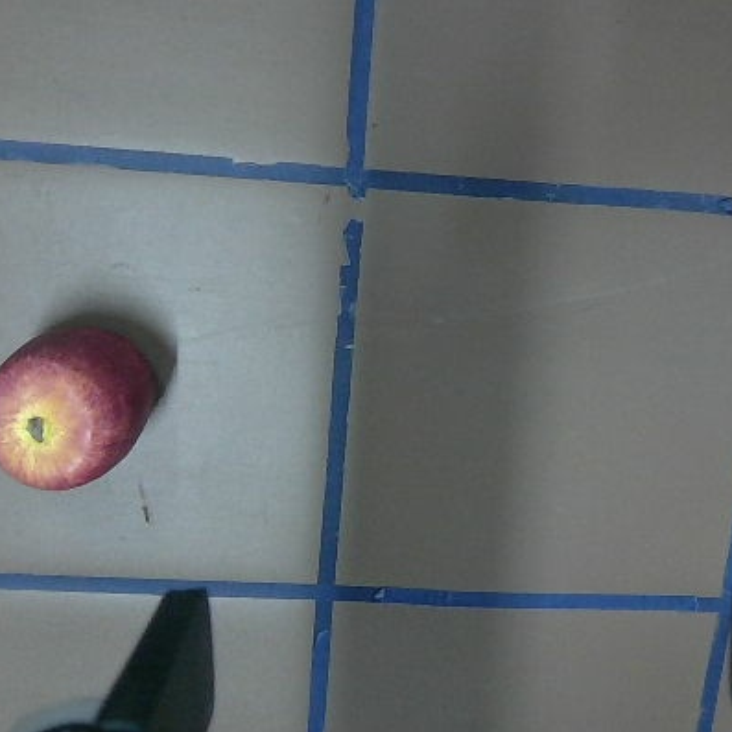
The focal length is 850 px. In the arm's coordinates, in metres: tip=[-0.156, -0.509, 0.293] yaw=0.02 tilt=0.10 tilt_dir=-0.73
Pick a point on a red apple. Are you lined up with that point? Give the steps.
Red apple: pixel (67, 406)
Where the gripper would land: (383, 301)
Error right in the picture ≈ -0.151 m
Error up in the picture ≈ -0.032 m
Picture right, in the arm's axes = (cos(yaw), sin(yaw)) = (cos(0.02), sin(0.02)) = (1.000, 0.020)
Picture up, in the arm's axes = (-sin(yaw), cos(yaw)) = (-0.020, 1.000)
Move = error right × picture right + error up × picture up = -0.151 × (1.000, 0.020) + (-0.032) × (-0.020, 1.000) = (-0.150, -0.035) m
Target = tip + move = (-0.156, -0.509) + (-0.150, -0.035) = (-0.306, -0.544) m
Distance to move = √((-0.150)² + (-0.035)²) = 0.154 m
Lined up (within 0.02 m)? 0.154 ≥ 0.02, so no
